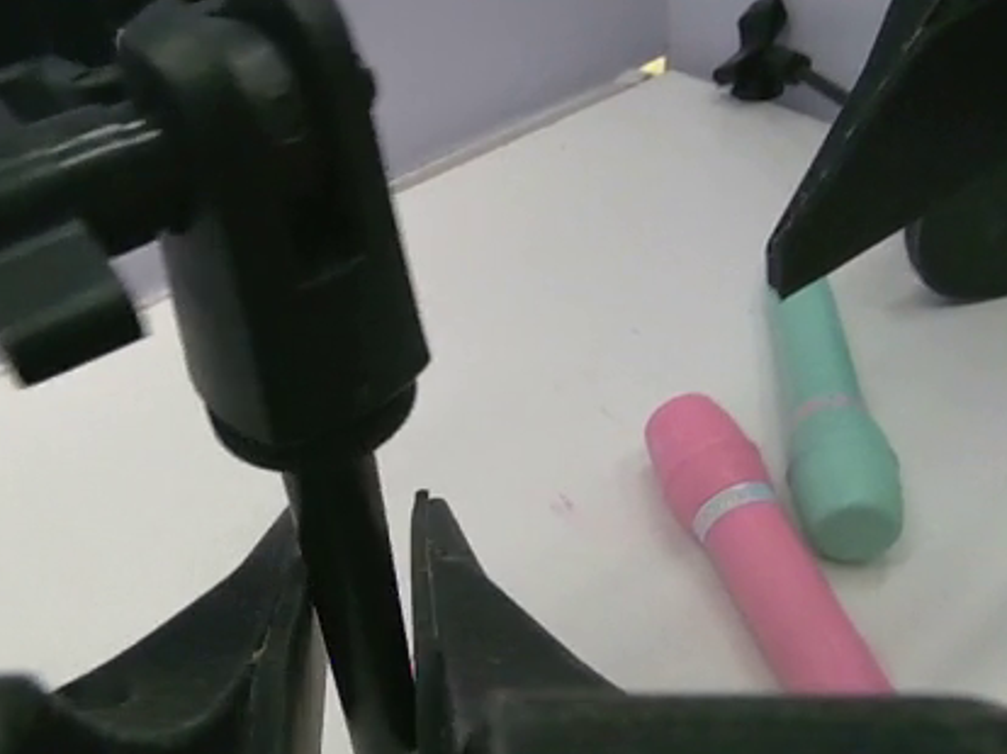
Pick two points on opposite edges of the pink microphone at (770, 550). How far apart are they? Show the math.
Physical size ≈ 3.3 cm
Opposite edges: (724, 577), (798, 535)
Apparent size = √((798 - 724)² + (577 - 535)²) = 85 px
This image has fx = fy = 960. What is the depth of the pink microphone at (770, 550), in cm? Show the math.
Depth = focal length × physical size / apparent size = 960 × 3.3 / 85 = 37.3 cm
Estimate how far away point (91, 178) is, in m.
0.07
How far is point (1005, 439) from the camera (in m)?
0.45
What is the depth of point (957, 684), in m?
0.36
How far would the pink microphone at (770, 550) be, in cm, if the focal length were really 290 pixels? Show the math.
Depth = focal length × physical size / apparent size = 290 × 3.3 / 85 = 11.3 cm
